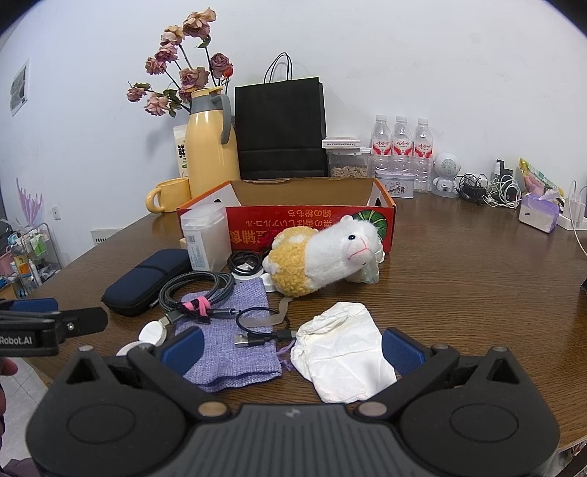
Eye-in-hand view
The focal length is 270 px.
point (83, 283) camera range (millimetres): 349
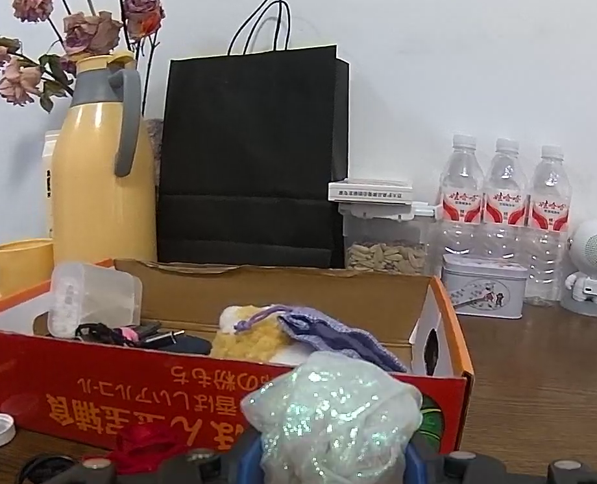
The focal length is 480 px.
point (590, 168) camera range (millimetres): 617
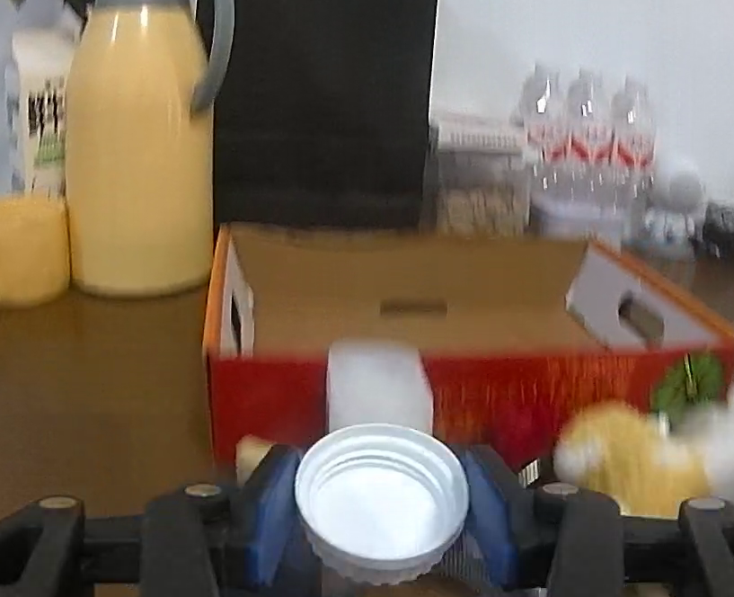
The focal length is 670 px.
point (471, 487) camera range (millimetres): 128
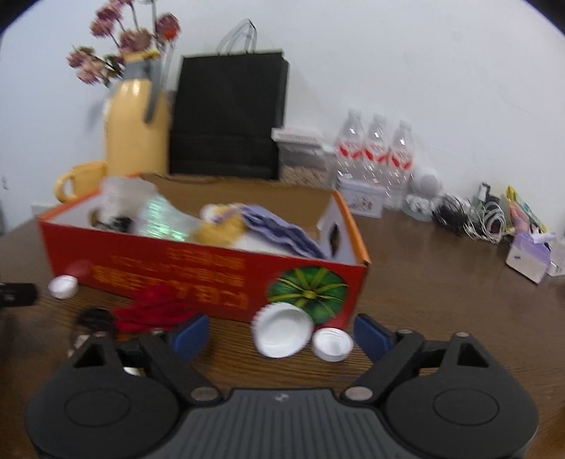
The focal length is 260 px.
point (184, 263) camera range (millimetres): 188
